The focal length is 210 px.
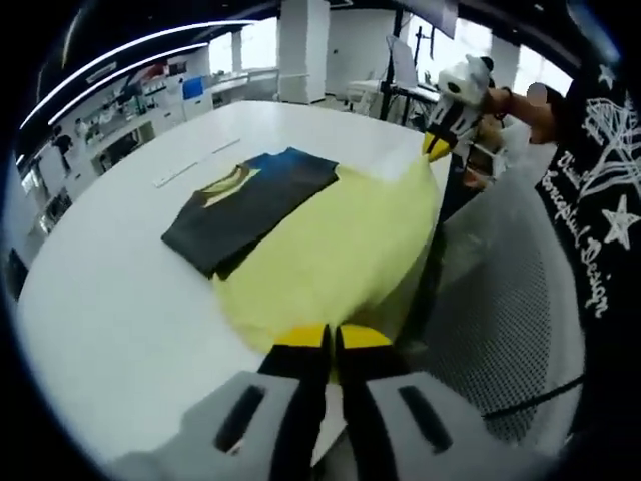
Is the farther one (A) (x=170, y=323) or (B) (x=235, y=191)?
(B) (x=235, y=191)

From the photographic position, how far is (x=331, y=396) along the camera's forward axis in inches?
6.38

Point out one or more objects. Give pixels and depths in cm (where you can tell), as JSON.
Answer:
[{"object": "black printed shirt", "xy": [601, 180]}, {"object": "pale yellow garment", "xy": [336, 251], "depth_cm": 27.4}, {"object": "white table", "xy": [120, 292]}, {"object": "grey mesh chair", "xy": [502, 312]}]

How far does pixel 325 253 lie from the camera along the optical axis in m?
0.273

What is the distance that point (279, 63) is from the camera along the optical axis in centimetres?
342.3

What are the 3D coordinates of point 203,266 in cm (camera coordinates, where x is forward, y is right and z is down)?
(24.3, -16.7, 4.0)

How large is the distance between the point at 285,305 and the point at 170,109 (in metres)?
2.560

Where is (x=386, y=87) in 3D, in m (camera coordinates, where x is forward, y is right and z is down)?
(0.798, 0.269, -0.701)

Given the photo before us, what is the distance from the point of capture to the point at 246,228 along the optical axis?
0.976 ft

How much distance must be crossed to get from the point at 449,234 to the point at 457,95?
223 mm

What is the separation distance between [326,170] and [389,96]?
74.0cm

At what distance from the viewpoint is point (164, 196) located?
1.196 feet

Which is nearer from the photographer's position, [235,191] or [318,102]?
[235,191]

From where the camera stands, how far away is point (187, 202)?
33.7 centimetres

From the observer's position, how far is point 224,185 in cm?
37.7

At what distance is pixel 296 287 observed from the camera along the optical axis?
233 millimetres

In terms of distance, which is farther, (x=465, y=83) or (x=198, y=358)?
(x=465, y=83)

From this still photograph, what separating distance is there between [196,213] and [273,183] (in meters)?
0.155
